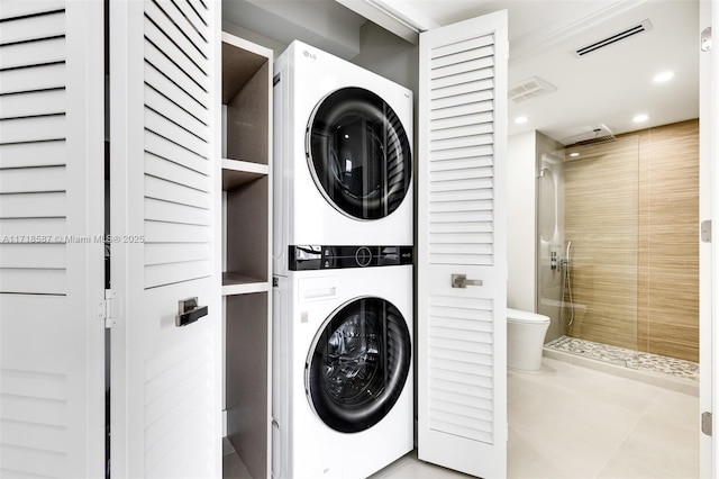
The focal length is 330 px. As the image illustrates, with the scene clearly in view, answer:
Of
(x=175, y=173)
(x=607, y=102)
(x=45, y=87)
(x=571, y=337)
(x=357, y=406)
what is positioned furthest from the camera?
(x=571, y=337)

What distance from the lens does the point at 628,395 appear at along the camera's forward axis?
2.47m

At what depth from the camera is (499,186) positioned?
1463 millimetres

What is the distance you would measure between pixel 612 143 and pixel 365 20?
2.76 metres

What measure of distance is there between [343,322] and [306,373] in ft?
0.82

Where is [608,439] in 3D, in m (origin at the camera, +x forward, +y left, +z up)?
(1.87, -1.42, -1.13)

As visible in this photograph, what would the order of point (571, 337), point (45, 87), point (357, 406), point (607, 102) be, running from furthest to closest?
1. point (571, 337)
2. point (607, 102)
3. point (357, 406)
4. point (45, 87)

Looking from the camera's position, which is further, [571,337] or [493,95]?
[571,337]

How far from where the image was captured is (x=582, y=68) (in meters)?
2.19

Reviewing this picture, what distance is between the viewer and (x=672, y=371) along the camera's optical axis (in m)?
2.75

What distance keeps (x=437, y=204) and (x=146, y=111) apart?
1.24 metres

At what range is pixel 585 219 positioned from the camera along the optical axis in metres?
3.23

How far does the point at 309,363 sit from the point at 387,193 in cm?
81

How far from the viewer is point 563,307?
337cm

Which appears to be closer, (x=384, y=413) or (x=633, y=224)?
(x=384, y=413)

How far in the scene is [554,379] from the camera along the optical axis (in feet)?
9.01

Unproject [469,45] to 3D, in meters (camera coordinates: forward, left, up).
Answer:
(1.51, -0.51, 0.89)

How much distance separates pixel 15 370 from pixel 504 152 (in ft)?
5.47

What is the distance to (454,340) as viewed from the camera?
157 centimetres

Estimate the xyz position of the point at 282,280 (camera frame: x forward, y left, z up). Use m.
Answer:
(1.32, 0.31, -0.17)

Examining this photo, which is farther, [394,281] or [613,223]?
[613,223]

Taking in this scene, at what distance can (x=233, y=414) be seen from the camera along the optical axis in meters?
1.71

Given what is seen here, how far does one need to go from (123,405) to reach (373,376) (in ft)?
3.54
